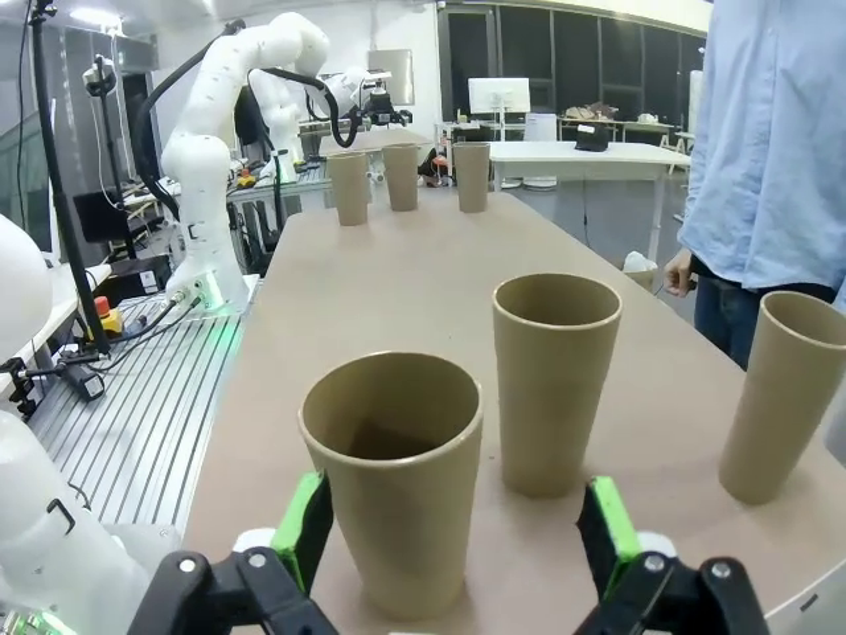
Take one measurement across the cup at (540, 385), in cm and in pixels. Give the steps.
Physical size: about 7.2 cm
Endpoints: (499, 385), (603, 385)
Size in the image = 603 - 499 = 104 px
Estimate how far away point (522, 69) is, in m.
5.334
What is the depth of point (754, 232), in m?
0.604
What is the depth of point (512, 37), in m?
5.104
